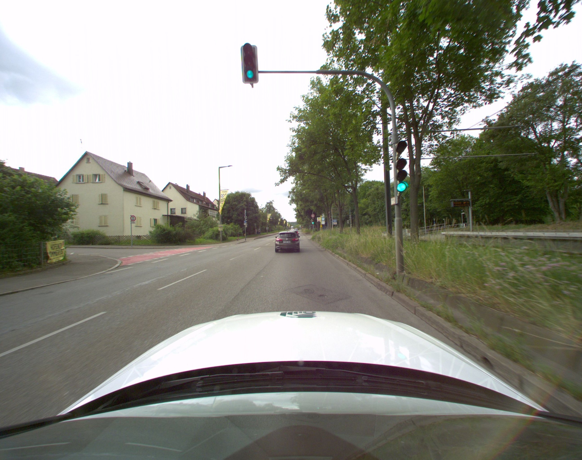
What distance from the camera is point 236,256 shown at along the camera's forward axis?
1384cm

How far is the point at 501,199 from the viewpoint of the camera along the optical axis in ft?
71.7

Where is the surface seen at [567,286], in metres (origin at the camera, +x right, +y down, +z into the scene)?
(3.21, 0.68, 2.57)

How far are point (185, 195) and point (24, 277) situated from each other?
43335 millimetres

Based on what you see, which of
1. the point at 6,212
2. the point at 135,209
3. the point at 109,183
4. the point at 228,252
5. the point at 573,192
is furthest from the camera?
the point at 135,209

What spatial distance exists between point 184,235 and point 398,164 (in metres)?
26.0

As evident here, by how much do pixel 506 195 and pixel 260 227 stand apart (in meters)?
57.6

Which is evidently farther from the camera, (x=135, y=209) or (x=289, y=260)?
(x=135, y=209)

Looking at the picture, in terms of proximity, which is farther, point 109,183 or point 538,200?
point 109,183

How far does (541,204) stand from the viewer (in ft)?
78.2

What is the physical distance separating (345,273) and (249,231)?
5241 cm

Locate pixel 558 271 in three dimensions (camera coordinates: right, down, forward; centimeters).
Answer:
(326, 52, 269)

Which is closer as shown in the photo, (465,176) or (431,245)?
(431,245)

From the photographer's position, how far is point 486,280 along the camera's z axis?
305 cm

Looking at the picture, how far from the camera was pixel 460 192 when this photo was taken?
83.7 feet

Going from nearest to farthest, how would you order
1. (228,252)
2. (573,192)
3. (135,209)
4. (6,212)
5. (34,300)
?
(34,300)
(6,212)
(228,252)
(573,192)
(135,209)

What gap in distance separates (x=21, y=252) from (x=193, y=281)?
8.47 m

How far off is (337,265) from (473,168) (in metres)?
24.8

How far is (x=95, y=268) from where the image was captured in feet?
35.0

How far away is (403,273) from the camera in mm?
5047

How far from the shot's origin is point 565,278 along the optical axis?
273 cm

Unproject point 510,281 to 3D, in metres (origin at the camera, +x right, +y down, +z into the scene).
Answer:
(3.13, 0.76, 3.16)

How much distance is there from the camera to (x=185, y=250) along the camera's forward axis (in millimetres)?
20524
